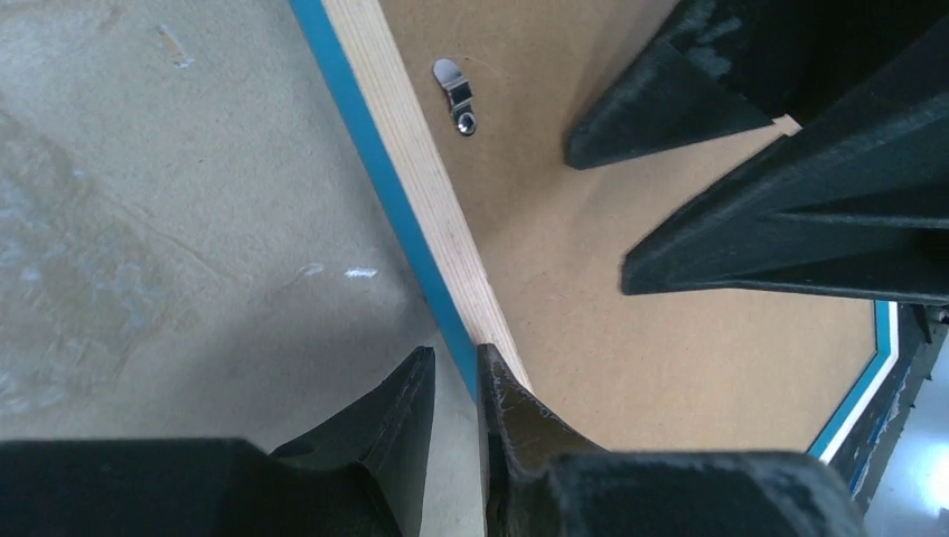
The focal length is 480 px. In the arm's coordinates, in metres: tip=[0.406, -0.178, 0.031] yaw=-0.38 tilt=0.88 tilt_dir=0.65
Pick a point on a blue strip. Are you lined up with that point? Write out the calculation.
Blue strip: pixel (426, 271)
Spot straight below the gripper: (438, 345)
Gap right in the image ≈ -0.007 m
Gap up in the image ≈ 0.025 m
Image right, in the arm's axes = (cos(yaw), sin(yaw)) = (cos(-0.38), sin(-0.38)) = (0.929, -0.371)
Image up, in the arm's axes = (-sin(yaw), cos(yaw)) = (0.371, 0.929)
Move = gap right × image right + gap up × image up = -0.007 × (0.929, -0.371) + 0.025 × (0.371, 0.929) = (0.003, 0.026) m
Goal = tip + move = (0.406, -0.178) + (0.003, 0.026) = (0.409, -0.152) m
Distance to move = √(0.003² + 0.026²) = 0.026 m
Lined up (within 0.02 m)? 0.026 ≥ 0.02, so no
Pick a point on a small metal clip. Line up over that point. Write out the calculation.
Small metal clip: pixel (449, 77)
Spot straight below the gripper: (438, 345)
Gap right in the image ≈ 0.000 m
Gap up in the image ≈ 0.083 m
Image right, in the arm's axes = (cos(yaw), sin(yaw)) = (cos(-0.38), sin(-0.38)) = (0.929, -0.371)
Image up, in the arm's axes = (-sin(yaw), cos(yaw)) = (0.371, 0.929)
Move = gap right × image right + gap up × image up = 0.000 × (0.929, -0.371) + 0.083 × (0.371, 0.929) = (0.031, 0.077) m
Goal = tip + move = (0.406, -0.178) + (0.031, 0.077) = (0.437, -0.101) m
Distance to move = √(0.031² + 0.077²) = 0.083 m
Lined up before the move (within 0.02 m)? 0.083 ≥ 0.02, so no
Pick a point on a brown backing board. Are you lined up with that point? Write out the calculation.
Brown backing board: pixel (713, 368)
Spot straight below the gripper: (438, 345)
Gap right in the image ≈ 0.157 m
Gap up in the image ≈ -0.033 m
Image right, in the arm's axes = (cos(yaw), sin(yaw)) = (cos(-0.38), sin(-0.38)) = (0.929, -0.371)
Image up, in the arm's axes = (-sin(yaw), cos(yaw)) = (0.371, 0.929)
Move = gap right × image right + gap up × image up = 0.157 × (0.929, -0.371) + (-0.033) × (0.371, 0.929) = (0.134, -0.089) m
Goal = tip + move = (0.406, -0.178) + (0.134, -0.089) = (0.540, -0.267) m
Distance to move = √(0.134² + (-0.089)²) = 0.161 m
Lined up (within 0.02 m)? 0.161 ≥ 0.02, so no
